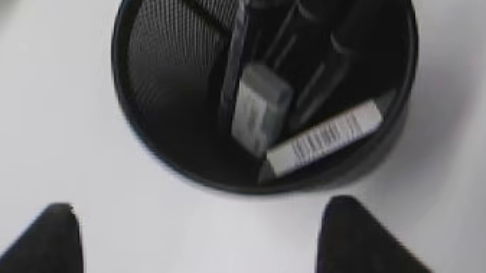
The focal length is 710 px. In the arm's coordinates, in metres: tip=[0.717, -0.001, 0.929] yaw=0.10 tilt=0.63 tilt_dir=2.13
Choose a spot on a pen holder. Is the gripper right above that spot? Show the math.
Pen holder: at (173, 25)
Where the gripper would land: (321, 224)
Offset right in the image: about -0.033 m
Offset up in the image: about 0.062 m
Image right, in the arm's axes = (cos(yaw), sin(yaw)) = (cos(0.10), sin(0.10)) = (0.995, 0.100)
Image up, in the arm's axes = (-sin(yaw), cos(yaw)) = (-0.100, 0.995)
Move = offset right * image right + offset up * image up = -0.033 * (0.995, 0.100) + 0.062 * (-0.100, 0.995) = (-0.039, 0.058) m
Goal = tip + move = (0.717, -0.001) + (-0.039, 0.058) = (0.678, 0.057) m
Distance to move = sqrt((-0.039)^2 + 0.058^2) = 0.070 m
Lined up (within 0.02 m)? 0.070 >= 0.02, so no
